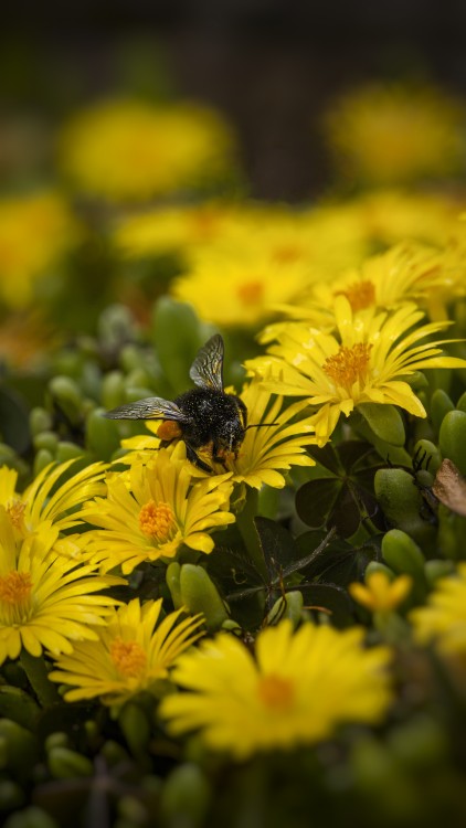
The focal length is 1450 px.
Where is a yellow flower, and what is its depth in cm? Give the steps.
Position in the image: (277, 689)
Edge pixels: (160, 707), (385, 671)
Apparent span = √((385 - 160)² + (707 - 671)²) = 228 px
Physical span ≈ 3.3 cm
Depth = focal length × physical span / apparent span = 1450 × 3.3 / 228 = 21.0 cm
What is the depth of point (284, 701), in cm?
20.8
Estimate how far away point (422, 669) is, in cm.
20.8
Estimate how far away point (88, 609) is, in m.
0.241
